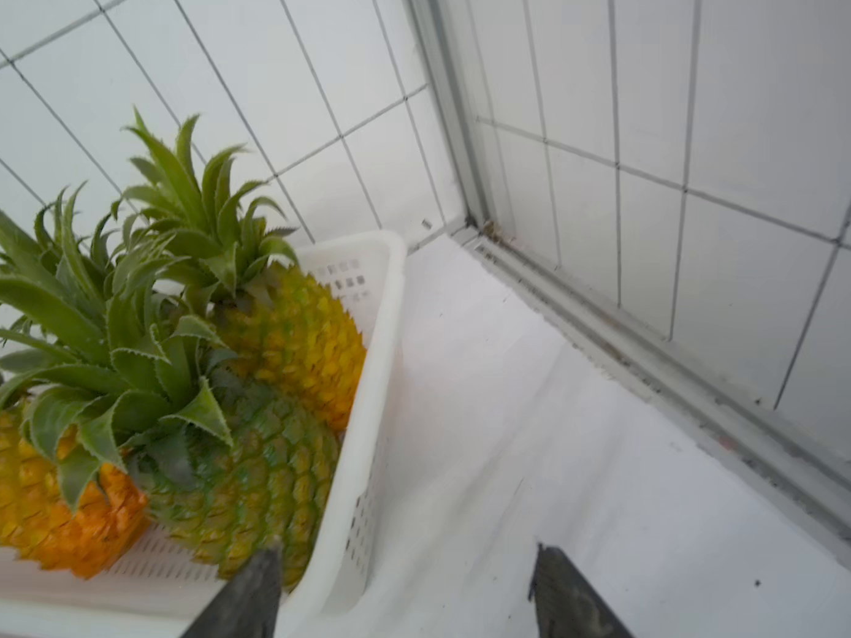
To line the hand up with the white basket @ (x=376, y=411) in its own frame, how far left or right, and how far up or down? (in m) Left 0.019 metres, down 0.045 metres
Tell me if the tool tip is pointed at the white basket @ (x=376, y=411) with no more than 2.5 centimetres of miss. No
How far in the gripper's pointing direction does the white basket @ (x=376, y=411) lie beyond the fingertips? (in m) 0.117 metres
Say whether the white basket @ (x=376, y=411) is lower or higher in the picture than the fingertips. Higher
